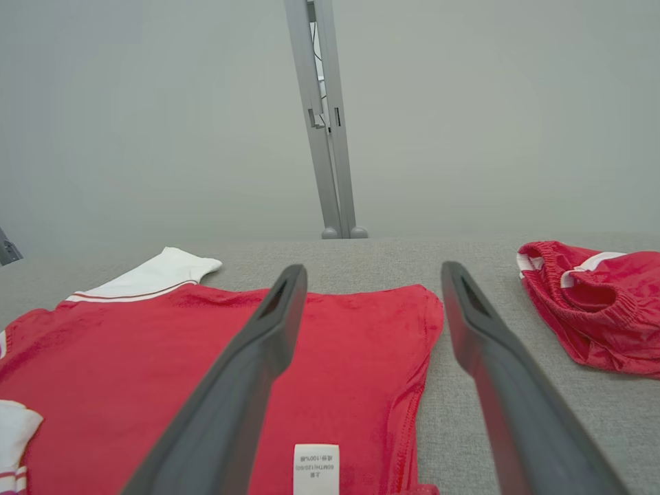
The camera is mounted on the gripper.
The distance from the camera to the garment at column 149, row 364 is 31 centimetres.
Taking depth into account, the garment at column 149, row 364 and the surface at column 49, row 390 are 8 centimetres apart.
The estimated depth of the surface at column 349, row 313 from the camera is 32 centimetres.
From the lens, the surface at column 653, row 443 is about 19 centimetres away.
